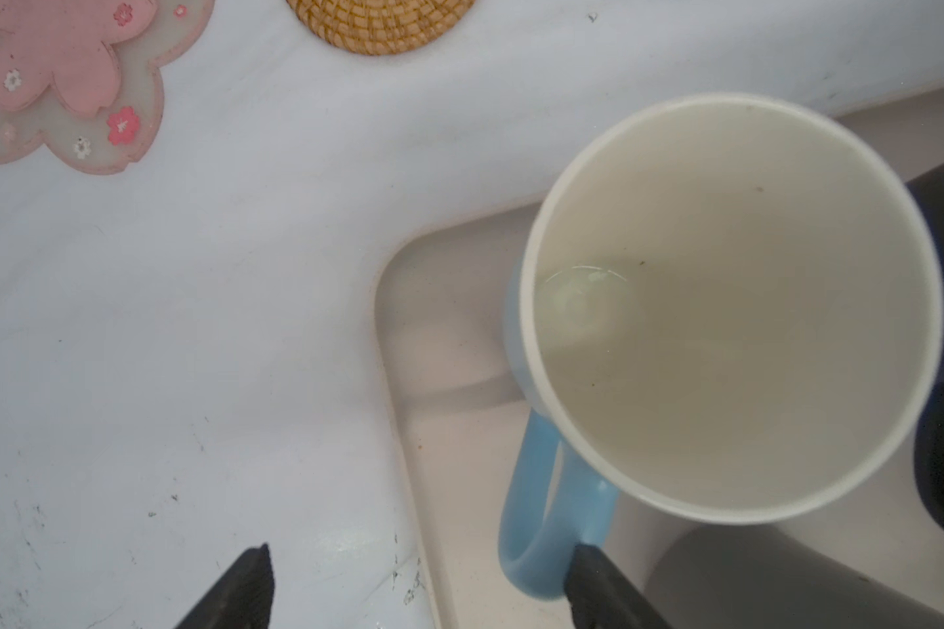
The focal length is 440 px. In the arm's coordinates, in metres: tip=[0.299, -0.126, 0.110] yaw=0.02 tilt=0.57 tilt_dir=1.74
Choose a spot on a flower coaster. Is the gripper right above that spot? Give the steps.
Flower coaster: at (62, 18)
Going straight down, the gripper lands at: (438, 471)
Offset right in the picture ~ -0.191 m
Offset up in the picture ~ 0.210 m
Picture right, in the arm's axes = (cos(yaw), sin(yaw)) = (cos(0.02), sin(0.02)) = (1.000, 0.020)
Picture up, in the arm's axes = (-sin(yaw), cos(yaw)) = (-0.020, 1.000)
Move = offset right * picture right + offset up * picture up = -0.191 * (1.000, 0.020) + 0.210 * (-0.020, 1.000) = (-0.195, 0.206) m
New position = tip + move = (0.299, -0.126) + (-0.195, 0.206) = (0.104, 0.080) m
Length of the move = sqrt((-0.195)**2 + 0.206**2) = 0.284 m
Lined up (within 0.02 m)? 0.284 >= 0.02, so no
